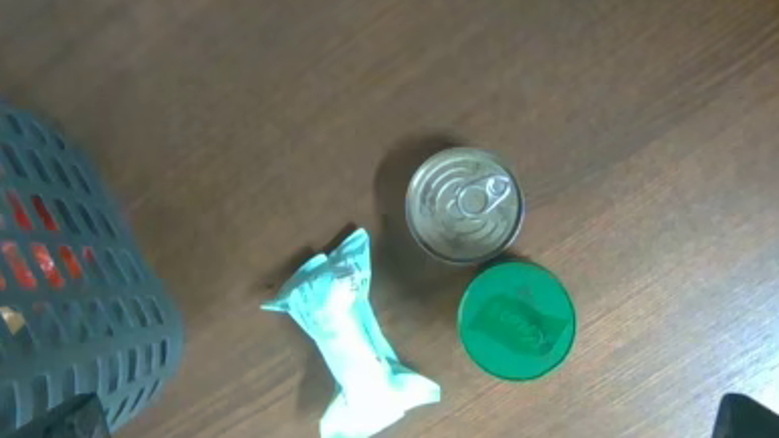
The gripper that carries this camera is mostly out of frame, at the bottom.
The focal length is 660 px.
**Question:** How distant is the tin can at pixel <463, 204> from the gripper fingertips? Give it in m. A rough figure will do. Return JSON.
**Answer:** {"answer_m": 0.33}

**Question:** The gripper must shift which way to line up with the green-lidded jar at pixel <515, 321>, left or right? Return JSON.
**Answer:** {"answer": "right"}

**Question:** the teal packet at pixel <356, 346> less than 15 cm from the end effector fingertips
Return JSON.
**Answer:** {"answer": false}

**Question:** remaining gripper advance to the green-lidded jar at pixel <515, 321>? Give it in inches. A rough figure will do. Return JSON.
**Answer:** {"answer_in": 9}

